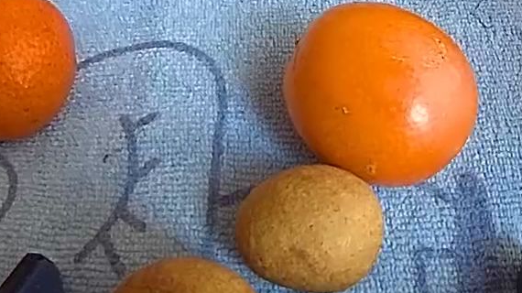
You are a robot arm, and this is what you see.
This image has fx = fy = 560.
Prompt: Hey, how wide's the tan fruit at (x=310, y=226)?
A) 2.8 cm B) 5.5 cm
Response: A) 2.8 cm

